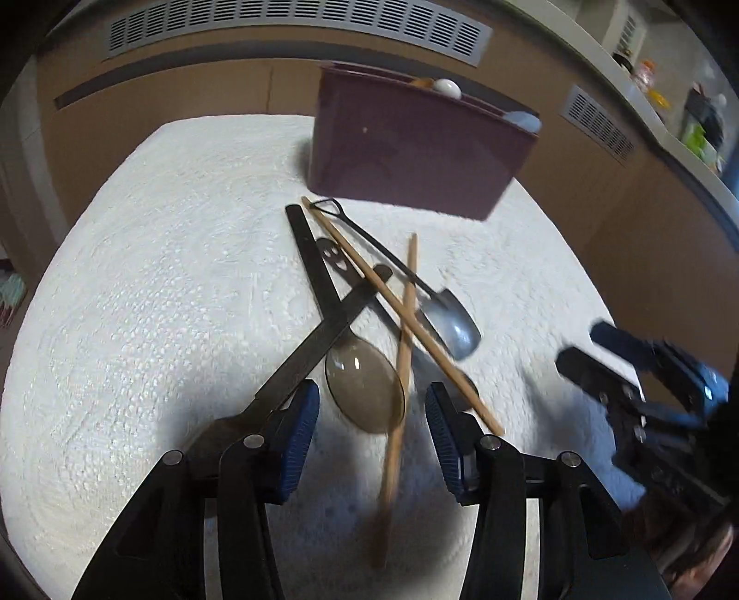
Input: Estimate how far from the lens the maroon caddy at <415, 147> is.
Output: 184 millimetres
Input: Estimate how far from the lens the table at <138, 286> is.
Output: 126 millimetres
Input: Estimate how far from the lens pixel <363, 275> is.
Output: 171 millimetres
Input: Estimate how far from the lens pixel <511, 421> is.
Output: 137 millimetres
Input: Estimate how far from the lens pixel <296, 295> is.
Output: 152 millimetres
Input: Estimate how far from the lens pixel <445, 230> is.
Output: 225 millimetres
